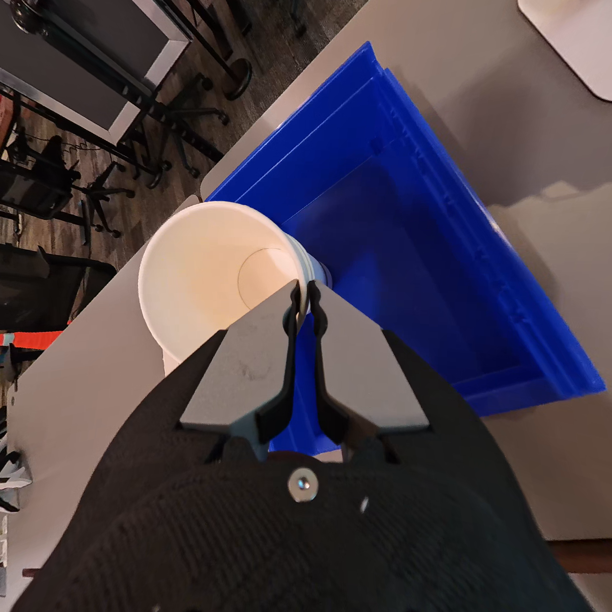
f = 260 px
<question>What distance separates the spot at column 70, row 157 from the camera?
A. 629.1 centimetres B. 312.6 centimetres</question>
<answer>B. 312.6 centimetres</answer>
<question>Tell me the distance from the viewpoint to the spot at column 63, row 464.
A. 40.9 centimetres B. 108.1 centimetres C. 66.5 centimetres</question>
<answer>C. 66.5 centimetres</answer>
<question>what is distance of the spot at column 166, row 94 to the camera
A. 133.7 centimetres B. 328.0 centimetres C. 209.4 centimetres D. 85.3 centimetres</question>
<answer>C. 209.4 centimetres</answer>
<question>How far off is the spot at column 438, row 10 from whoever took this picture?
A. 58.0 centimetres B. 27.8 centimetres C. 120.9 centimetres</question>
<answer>B. 27.8 centimetres</answer>
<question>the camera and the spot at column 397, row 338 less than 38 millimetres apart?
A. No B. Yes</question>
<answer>A. No</answer>
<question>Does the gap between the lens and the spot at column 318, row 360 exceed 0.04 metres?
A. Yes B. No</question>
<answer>A. Yes</answer>
